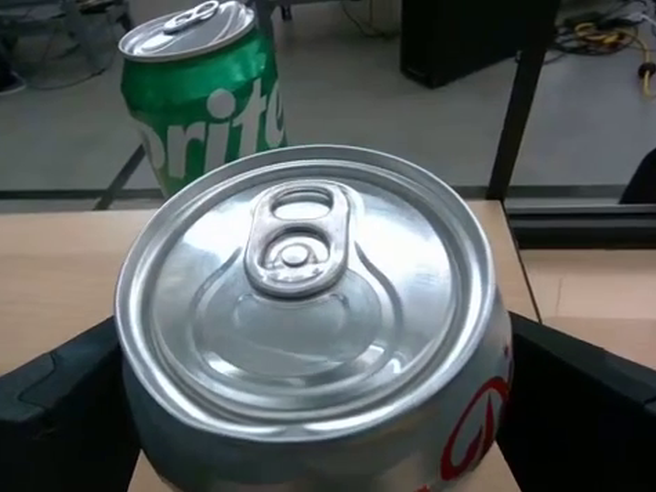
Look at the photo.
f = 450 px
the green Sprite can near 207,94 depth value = 0.16 m
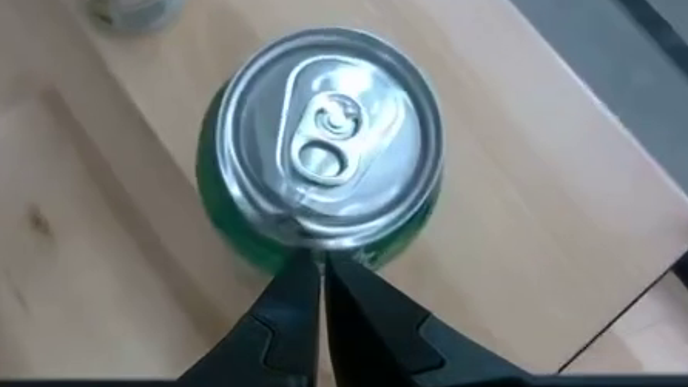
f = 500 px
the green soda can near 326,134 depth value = 0.11 m
